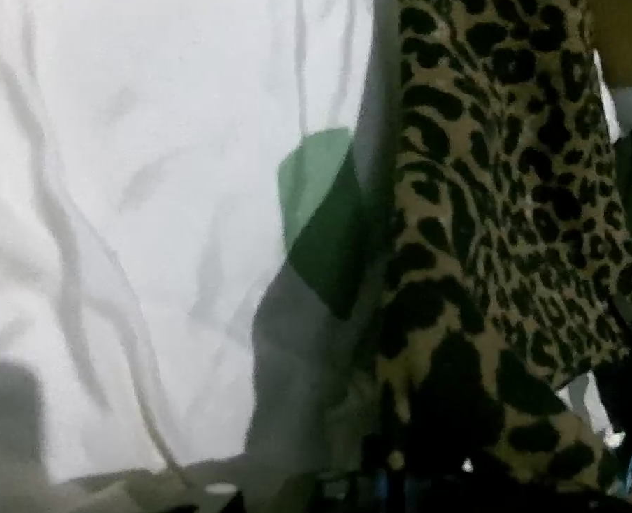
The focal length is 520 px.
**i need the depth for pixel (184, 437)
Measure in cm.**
16.5

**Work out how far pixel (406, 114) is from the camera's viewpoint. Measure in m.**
0.219

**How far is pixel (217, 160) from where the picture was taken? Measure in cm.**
17.6

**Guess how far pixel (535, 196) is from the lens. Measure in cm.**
29.5

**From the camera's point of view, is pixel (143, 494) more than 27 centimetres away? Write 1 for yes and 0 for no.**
0

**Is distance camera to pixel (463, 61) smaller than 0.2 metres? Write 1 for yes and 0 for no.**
0

